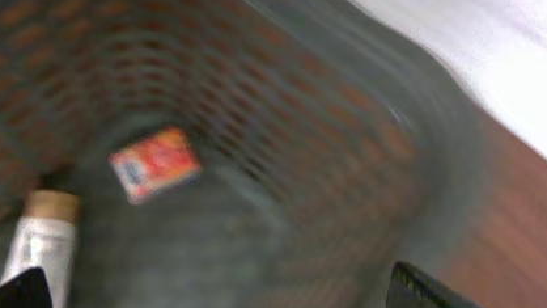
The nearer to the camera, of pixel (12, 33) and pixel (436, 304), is pixel (436, 304).
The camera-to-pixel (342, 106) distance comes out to 28.7 cm.
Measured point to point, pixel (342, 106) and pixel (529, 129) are 40.9 cm apart.
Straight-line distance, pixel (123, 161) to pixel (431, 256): 31.5 cm.
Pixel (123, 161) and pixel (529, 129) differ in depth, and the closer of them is pixel (123, 161).
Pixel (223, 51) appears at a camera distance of 32.9 cm.
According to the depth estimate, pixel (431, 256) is 19.9 cm from the camera.
